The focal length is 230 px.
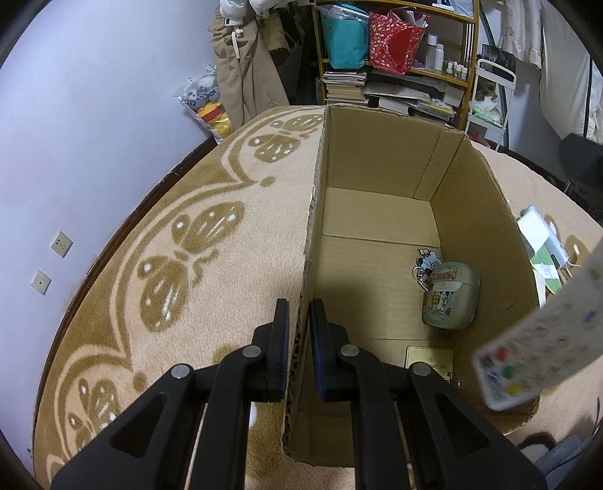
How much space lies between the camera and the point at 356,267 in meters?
0.22

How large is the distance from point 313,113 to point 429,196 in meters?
0.33

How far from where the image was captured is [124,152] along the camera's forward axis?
0.75 metres

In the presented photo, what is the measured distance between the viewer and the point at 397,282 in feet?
0.68

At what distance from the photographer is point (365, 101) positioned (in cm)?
89.4

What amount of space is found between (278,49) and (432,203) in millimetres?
1022

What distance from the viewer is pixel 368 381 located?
0.06 m

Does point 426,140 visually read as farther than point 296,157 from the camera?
No

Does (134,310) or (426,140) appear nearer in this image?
(426,140)

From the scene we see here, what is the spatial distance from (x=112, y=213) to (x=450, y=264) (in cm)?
117.6

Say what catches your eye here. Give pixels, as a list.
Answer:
- gold-coloured card (430,358)
- cartoon keyring (424,264)

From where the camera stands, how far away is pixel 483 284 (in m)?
0.14

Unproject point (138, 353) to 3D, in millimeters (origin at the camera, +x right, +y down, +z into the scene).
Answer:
(-184, 123, 201)

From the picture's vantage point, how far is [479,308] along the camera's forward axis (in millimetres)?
141

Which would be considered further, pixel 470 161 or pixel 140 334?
pixel 140 334

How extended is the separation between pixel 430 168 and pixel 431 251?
9.1 centimetres

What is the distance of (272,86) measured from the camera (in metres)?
0.88

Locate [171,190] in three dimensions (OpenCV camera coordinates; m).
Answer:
(-0.219, -0.096, 0.355)
